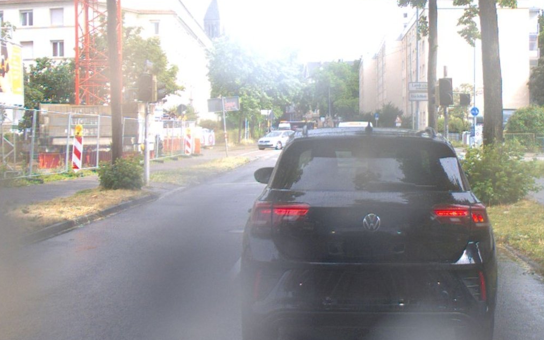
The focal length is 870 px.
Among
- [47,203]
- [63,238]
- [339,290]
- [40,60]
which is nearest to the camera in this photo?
[339,290]

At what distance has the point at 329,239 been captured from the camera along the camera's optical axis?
214 inches

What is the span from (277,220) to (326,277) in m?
0.47

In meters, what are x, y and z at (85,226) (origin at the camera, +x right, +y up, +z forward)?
(-3.25, -0.93, 15.73)

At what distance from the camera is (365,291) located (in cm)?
539

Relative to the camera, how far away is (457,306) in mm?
5415

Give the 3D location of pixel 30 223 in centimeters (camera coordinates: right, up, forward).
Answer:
(-367, -77, 1377)

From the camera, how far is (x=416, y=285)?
5325 millimetres

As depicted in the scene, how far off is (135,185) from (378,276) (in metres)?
17.0

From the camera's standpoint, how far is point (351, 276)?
534cm

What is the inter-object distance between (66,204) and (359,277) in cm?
1321

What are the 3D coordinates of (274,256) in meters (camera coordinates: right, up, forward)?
(0.02, -0.52, 5.53)

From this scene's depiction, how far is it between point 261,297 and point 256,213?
1.70 ft

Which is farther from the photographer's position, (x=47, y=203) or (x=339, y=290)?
(x=47, y=203)

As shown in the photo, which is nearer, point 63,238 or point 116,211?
point 63,238

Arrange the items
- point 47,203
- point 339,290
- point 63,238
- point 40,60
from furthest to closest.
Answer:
point 40,60
point 47,203
point 63,238
point 339,290

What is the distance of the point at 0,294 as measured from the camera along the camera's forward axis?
43.5ft

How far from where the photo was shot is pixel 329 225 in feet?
18.1

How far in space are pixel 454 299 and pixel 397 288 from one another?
36 cm

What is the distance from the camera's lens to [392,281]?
17.7 ft

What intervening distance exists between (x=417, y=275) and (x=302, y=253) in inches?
29.0

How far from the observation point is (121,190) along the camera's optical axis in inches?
837

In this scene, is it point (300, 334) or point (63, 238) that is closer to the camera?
point (300, 334)
